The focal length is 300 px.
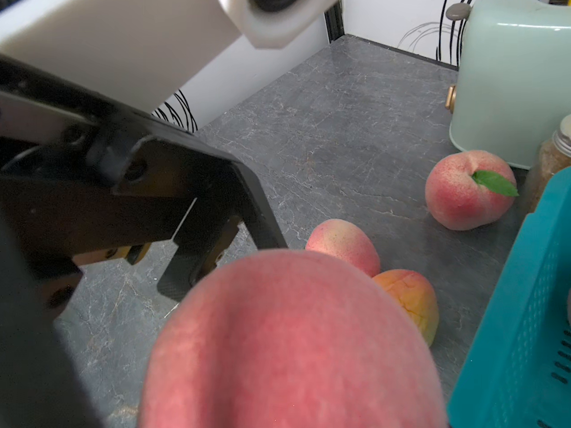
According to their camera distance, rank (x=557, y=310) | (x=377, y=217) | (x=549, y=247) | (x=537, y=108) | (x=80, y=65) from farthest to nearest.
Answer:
(x=377, y=217) → (x=537, y=108) → (x=557, y=310) → (x=549, y=247) → (x=80, y=65)

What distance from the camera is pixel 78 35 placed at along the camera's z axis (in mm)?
77

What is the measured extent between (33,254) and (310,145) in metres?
0.42

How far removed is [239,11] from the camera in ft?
0.25

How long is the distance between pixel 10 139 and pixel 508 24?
345 mm

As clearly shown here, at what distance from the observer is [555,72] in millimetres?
247

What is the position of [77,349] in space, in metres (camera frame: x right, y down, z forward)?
(-0.258, 0.157, 0.390)

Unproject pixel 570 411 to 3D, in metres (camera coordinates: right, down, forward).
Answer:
(0.206, 0.133, 0.220)

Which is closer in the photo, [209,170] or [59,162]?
[59,162]

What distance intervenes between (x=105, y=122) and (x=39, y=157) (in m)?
0.02

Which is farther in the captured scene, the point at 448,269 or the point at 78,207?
the point at 448,269

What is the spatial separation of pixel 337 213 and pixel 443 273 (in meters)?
0.14

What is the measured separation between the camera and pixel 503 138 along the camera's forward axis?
0.31 meters

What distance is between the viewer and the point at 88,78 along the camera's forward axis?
0.282 ft

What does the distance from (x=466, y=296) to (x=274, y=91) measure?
0.49 metres

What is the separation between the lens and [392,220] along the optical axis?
35.9cm

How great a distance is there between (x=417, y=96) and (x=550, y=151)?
0.864ft

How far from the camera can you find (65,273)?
0.315ft

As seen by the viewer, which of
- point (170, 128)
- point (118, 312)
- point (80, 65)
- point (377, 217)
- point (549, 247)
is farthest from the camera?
point (118, 312)

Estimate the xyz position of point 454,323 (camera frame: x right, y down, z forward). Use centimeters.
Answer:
(15.4, 9.2, 27.6)

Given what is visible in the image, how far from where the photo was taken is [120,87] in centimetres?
9.3

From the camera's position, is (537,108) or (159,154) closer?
(159,154)

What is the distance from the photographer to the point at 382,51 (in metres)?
0.58
